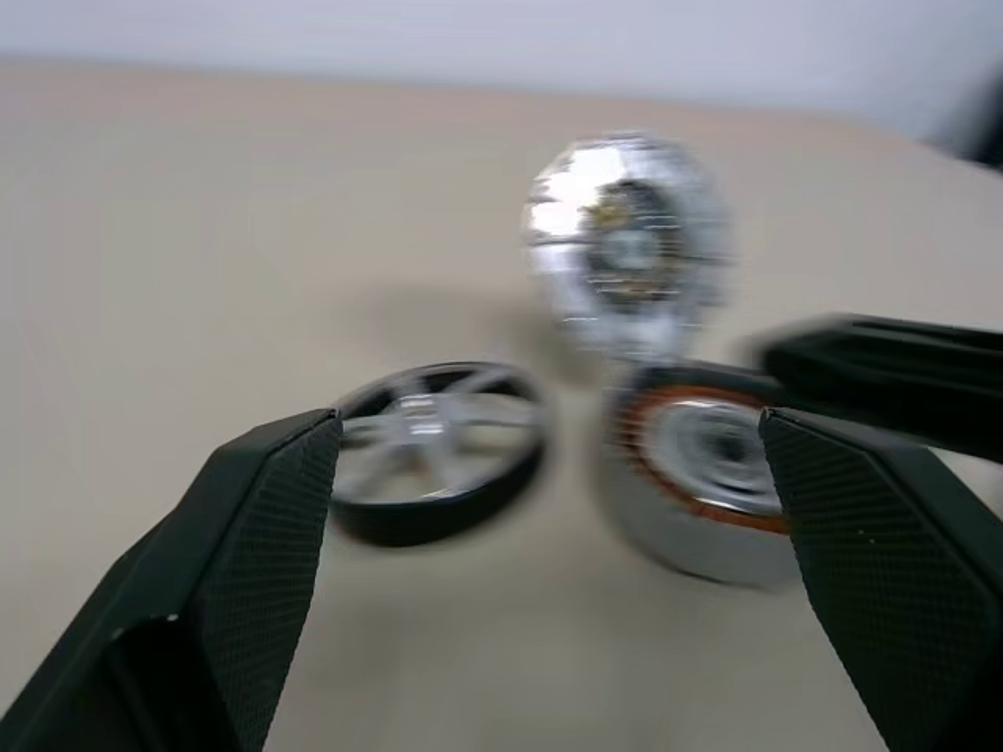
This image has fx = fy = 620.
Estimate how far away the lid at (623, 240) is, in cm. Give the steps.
Actual size: about 8.8 cm
Opposite edges: (603, 351), (644, 134)
Size in the image = sqrt((644 - 603)^2 + (351 - 134)^2) = 221 px
Depth = focal length * actual size / size in the image = 620 * 8.8 / 221 = 24.7 cm
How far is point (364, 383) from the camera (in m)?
0.254
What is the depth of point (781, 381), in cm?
17.7
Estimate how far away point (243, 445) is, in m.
0.078
